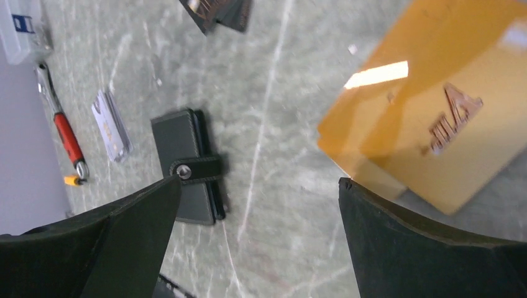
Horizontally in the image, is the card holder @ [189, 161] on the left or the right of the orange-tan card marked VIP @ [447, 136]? Left.
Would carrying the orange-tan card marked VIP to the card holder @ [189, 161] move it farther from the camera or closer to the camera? Farther.
